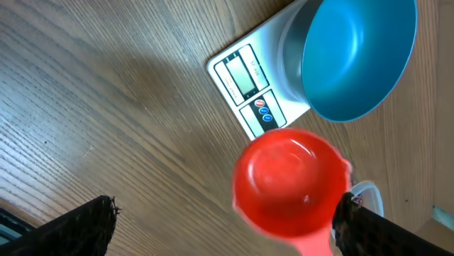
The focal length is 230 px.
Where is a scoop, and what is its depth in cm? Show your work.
Position in the image: (292, 174)
Opposite edges: (275, 238), (305, 131)
Apparent size = √((305 − 275)² + (238 − 131)²) = 111 px
True size ≈ 6.1 cm
Distance from the camera = focal length × true size / apparent size = 230 × 6.1 / 111 = 12.6 cm
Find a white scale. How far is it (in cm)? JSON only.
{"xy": [267, 102], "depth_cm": 33.5}
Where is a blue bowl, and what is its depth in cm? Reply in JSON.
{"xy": [358, 46], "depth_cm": 31.8}
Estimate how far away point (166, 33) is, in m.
0.270
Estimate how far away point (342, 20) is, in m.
0.299
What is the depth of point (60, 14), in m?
0.227
